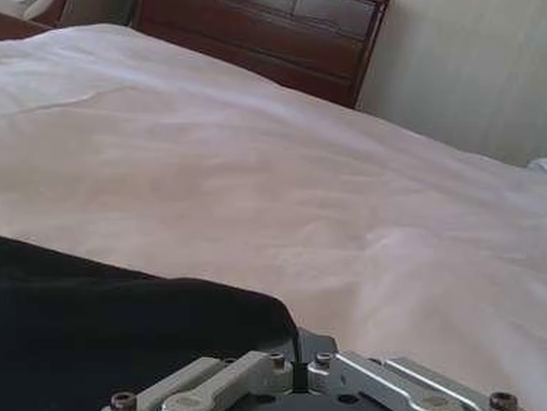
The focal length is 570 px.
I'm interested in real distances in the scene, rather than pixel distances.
Checking: how far is the spot at column 61, row 189 from the spot at column 373, row 67? Roughly is fine.
=> As the crow flies, the spot at column 61, row 189 to the spot at column 373, row 67 is 2721 mm.
Checking: how far is the spot at column 10, row 87 from the spot at column 312, row 311? Roughly is fine.
=> As the crow flies, the spot at column 10, row 87 to the spot at column 312, row 311 is 483 mm.
Checking: how far is the spot at column 55, row 159 from the spot at column 100, row 128? Roughly is fine.
=> As the crow flies, the spot at column 55, row 159 to the spot at column 100, row 128 is 111 mm.
How far does the camera sit from the spot at column 312, row 311? Roughly is fine.
=> Seen from the camera, the spot at column 312, row 311 lies at a depth of 401 mm.
